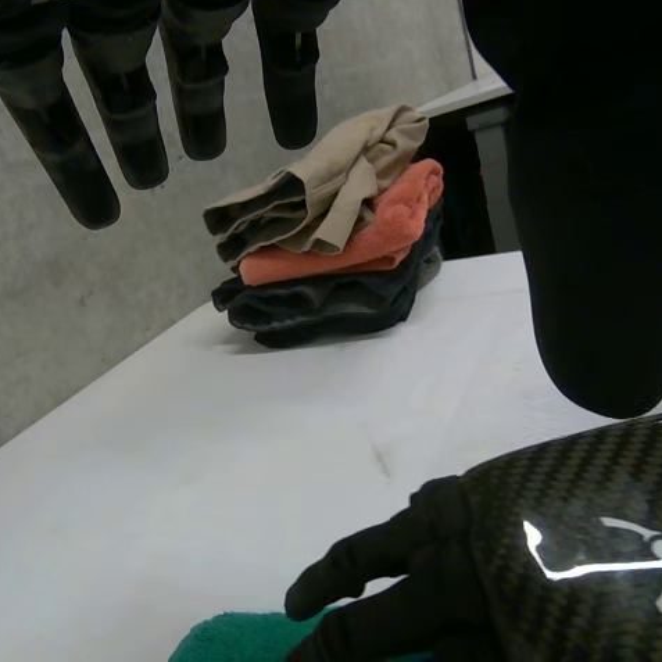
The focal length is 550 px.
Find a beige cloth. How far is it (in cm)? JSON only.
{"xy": [311, 203], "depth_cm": 51.7}
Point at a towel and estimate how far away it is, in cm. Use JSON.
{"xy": [379, 246], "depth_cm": 53.2}
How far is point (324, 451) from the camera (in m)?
0.419
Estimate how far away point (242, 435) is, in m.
0.482
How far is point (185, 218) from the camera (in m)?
0.940
